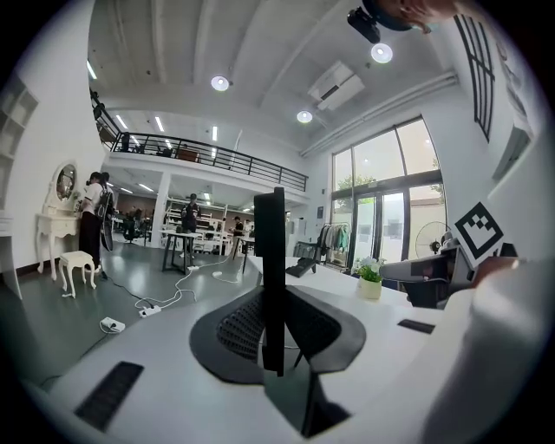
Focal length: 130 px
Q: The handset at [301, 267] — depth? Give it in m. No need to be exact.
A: 0.8
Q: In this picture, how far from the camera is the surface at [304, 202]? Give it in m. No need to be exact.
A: 5.3
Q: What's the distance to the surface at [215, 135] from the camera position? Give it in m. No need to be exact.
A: 5.6
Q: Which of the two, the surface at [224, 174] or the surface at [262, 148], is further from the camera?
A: surface at [262, 148]
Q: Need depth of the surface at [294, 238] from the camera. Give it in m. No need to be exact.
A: 5.2
